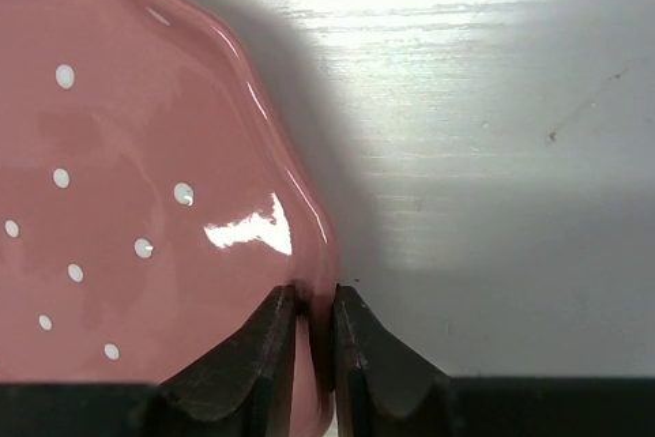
required lateral move for the pink plate @ [59, 196] - Left.
axial distance tip to the pink plate @ [59, 196] - 3 cm.
